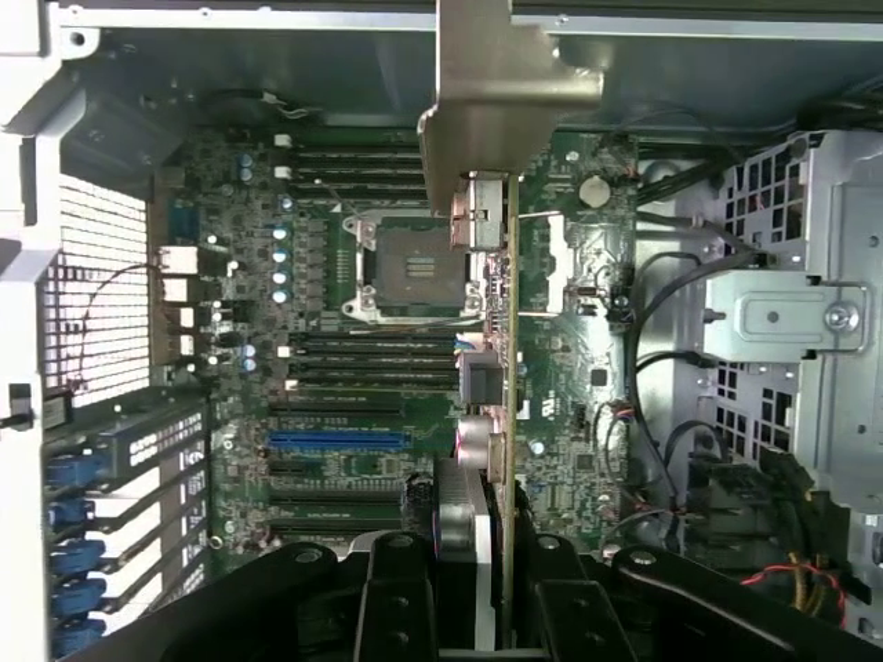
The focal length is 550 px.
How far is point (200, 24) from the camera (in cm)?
20.8
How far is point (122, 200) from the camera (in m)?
0.297
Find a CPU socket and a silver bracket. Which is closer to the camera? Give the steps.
CPU socket: at (415, 279), depth ≈ 35.9 cm
Silver bracket: at (765, 316), depth ≈ 28.2 cm
Comparison: 28.2 < 35.9
Closer: silver bracket
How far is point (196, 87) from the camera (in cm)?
29.0
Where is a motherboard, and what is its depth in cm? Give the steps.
Location: (345, 316)
Edges: (185, 352), (627, 325)
Size in pixels = √((627 − 185)² + (352 − 325)²) = 443 px
Real size ≈ 29.2 cm
Distance from the camera = focal length × real size ÷ size in pixels = 550 × 29.2 ÷ 443 = 36.3 cm
